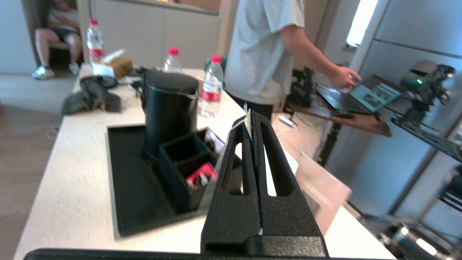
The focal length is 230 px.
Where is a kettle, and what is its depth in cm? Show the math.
Position in the image: (169, 96)
Edges: (145, 114), (197, 116)
Apparent size = √((197 - 145)² + (116 - 114)²) = 52 px
Actual size ≈ 11.9 cm
Depth = focal length · actual size / apparent size = 230 · 11.9 / 52 = 52.6 cm
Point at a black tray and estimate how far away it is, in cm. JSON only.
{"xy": [149, 209], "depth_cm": 43.9}
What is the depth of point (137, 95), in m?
0.895
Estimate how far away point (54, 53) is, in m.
3.870
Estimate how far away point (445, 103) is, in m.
1.068
